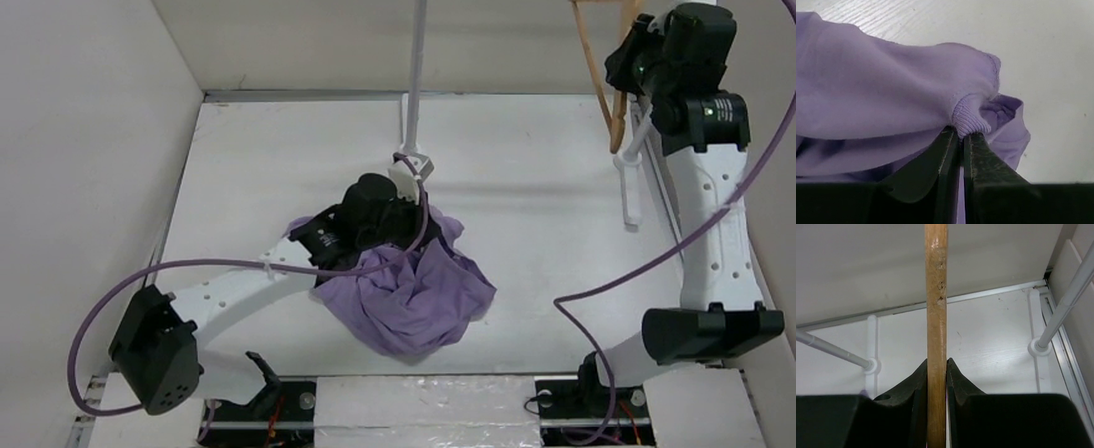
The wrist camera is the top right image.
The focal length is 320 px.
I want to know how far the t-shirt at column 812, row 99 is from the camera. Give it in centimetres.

around 23.6 centimetres

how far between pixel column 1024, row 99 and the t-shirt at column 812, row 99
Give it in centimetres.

around 23.5 centimetres

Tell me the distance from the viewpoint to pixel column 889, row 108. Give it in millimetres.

around 208 millimetres

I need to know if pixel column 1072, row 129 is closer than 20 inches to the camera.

yes

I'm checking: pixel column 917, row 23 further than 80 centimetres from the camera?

no

